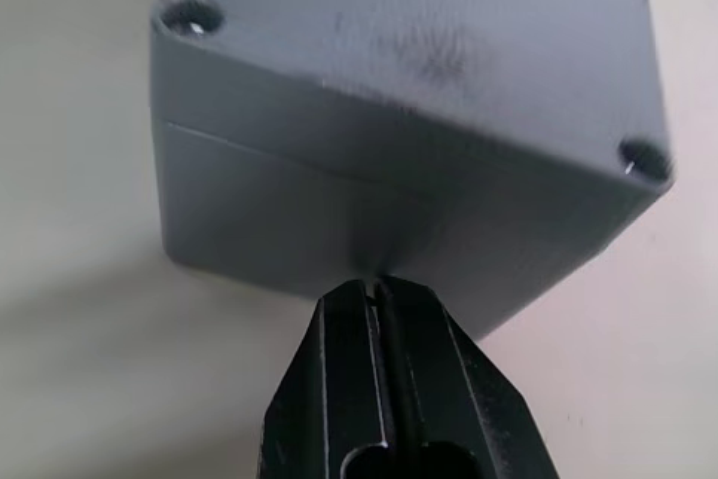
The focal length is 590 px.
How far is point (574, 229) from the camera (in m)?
0.077
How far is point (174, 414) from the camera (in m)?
0.098
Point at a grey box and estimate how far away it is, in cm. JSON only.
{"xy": [419, 98], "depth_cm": 6.5}
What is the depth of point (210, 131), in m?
0.072
